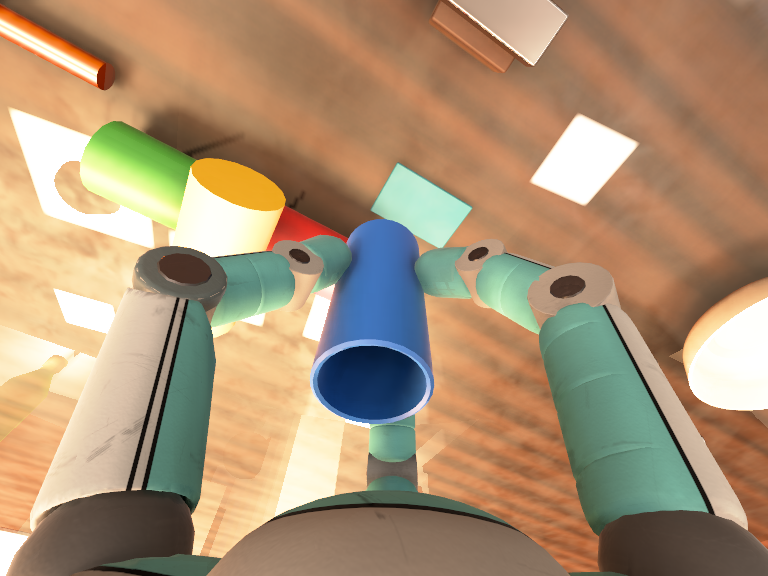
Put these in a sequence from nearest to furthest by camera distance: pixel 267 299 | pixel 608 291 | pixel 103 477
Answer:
pixel 103 477 < pixel 608 291 < pixel 267 299

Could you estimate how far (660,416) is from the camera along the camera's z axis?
61 millimetres

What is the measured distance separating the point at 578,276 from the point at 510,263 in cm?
2.4

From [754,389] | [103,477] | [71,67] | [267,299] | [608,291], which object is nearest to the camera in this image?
[103,477]

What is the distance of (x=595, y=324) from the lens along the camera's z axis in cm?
8.0

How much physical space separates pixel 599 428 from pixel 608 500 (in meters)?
0.012

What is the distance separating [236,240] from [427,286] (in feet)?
0.433

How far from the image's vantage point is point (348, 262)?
149mm

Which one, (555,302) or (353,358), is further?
(353,358)

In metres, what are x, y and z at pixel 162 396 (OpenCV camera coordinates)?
(-0.042, 0.021, 0.065)

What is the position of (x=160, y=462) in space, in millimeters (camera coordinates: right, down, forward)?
(-38, 29, 57)

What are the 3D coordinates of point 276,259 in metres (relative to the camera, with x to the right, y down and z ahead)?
(-0.037, -0.010, 0.116)

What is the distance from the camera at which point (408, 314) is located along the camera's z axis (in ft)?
0.393

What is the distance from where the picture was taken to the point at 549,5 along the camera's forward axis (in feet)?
0.644

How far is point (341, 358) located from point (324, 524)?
113mm

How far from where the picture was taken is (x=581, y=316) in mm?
83

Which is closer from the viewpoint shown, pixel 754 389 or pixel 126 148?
pixel 126 148

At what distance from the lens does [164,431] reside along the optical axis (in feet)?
0.200

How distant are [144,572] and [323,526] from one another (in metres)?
0.035

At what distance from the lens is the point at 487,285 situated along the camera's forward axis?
0.388ft

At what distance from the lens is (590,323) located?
0.080 metres

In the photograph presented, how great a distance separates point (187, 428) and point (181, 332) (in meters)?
0.022

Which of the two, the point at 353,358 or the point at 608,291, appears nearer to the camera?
the point at 608,291
